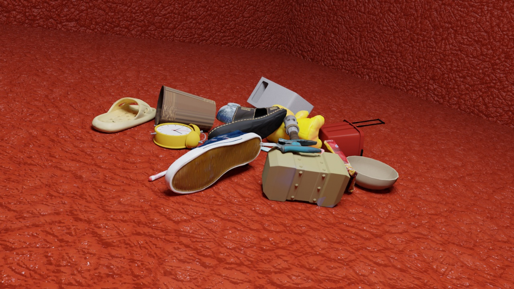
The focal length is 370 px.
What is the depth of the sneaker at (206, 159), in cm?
89.6
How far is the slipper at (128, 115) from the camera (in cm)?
113.5
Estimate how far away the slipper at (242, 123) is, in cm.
107.2
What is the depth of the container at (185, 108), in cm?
117.0
